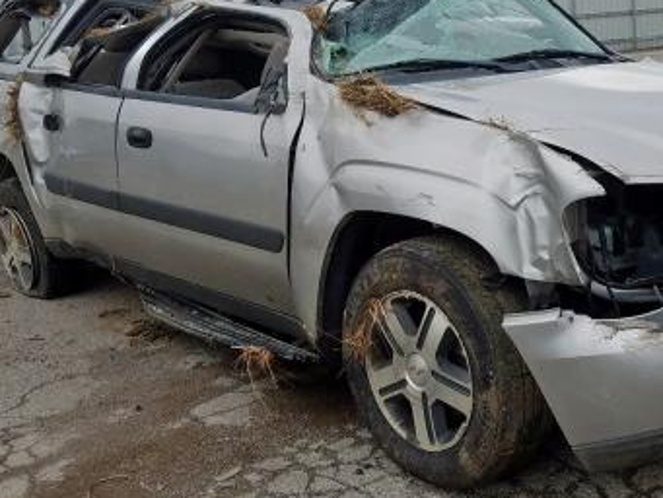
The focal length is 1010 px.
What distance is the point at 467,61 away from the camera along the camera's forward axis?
3.64 meters

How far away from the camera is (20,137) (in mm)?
5148

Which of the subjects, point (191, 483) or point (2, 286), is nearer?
point (191, 483)

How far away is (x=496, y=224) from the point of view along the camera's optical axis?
272 centimetres

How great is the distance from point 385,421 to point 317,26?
4.65ft

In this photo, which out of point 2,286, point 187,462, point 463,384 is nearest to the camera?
point 463,384

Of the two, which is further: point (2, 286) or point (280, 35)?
point (2, 286)

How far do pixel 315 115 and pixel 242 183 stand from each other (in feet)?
1.38

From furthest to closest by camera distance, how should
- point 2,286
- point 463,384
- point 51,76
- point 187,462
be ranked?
point 2,286 > point 51,76 > point 187,462 > point 463,384

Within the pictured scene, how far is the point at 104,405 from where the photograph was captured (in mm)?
4159

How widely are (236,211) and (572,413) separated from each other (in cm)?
153

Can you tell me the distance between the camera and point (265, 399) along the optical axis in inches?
158

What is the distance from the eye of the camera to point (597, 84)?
3.38 metres

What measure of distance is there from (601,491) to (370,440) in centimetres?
86

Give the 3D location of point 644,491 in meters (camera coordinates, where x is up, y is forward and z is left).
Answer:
(-0.73, 3.00, -0.94)

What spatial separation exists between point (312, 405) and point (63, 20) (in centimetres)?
238

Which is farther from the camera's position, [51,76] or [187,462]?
[51,76]

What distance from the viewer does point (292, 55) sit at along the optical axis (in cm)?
354

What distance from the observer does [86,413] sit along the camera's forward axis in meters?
4.10

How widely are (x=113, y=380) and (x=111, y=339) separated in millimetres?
568

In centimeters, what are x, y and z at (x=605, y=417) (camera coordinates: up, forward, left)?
(-44, 260, -72)

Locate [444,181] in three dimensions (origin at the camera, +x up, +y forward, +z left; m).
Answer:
(0.19, 2.89, -0.33)

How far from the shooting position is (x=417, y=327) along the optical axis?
122 inches
